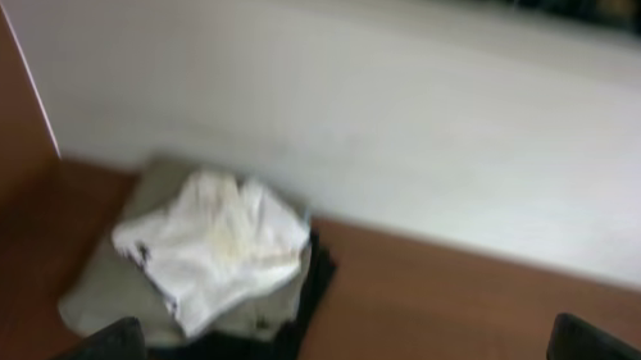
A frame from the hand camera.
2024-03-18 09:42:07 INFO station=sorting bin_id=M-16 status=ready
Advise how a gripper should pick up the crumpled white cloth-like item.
Pinch a raised fold near its middle and lift slowly so that the things beneath it stay put.
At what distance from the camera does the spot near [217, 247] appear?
About 57.2 cm.
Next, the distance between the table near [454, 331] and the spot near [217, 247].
About 37.0 cm.
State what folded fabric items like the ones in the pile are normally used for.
Probably wearing, if they are clothes
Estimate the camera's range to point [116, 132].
About 72.7 cm.
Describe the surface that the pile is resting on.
A brown, wood-like surface
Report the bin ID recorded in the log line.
M-16
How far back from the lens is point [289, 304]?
About 55.1 cm.
